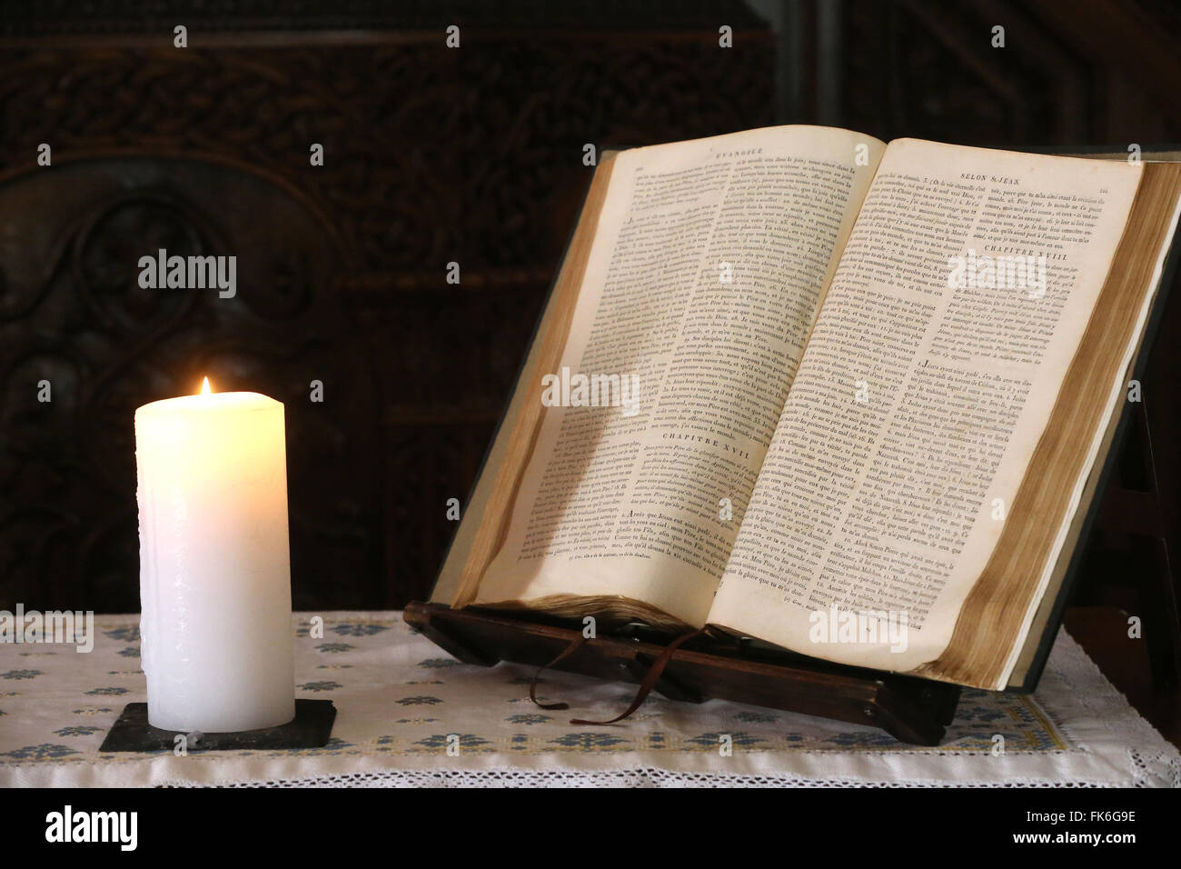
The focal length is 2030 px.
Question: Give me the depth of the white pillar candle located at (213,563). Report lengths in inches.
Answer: It's about 46.9 in away.

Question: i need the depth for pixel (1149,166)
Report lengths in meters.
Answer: Looks like 1.231 m.

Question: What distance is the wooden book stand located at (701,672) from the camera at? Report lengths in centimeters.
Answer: The depth is 123.7 cm.

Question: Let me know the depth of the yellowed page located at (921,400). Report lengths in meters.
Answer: It's roughly 1.227 m from the lens.

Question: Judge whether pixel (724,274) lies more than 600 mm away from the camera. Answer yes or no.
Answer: yes

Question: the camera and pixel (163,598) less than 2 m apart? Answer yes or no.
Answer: yes

